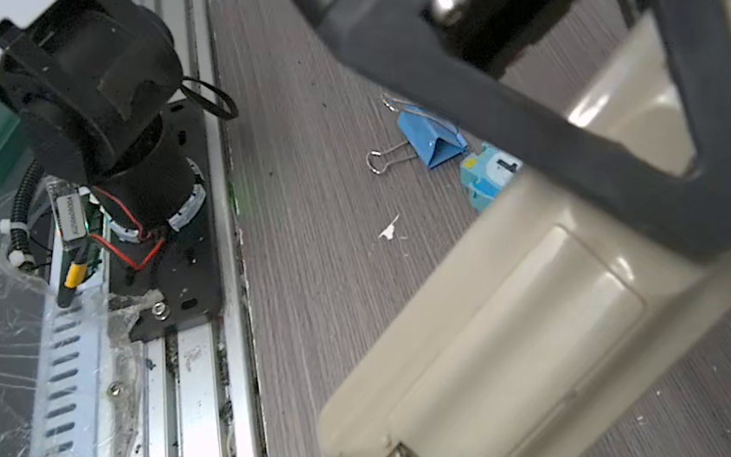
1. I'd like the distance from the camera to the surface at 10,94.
Approximately 32.1 centimetres
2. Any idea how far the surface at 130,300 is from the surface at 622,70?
Approximately 34.5 centimetres
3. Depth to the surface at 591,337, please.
Approximately 11.0 centimetres
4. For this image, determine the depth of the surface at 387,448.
Approximately 12.7 centimetres
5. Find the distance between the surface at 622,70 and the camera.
Approximately 10.9 centimetres
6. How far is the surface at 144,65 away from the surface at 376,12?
Approximately 25.8 centimetres
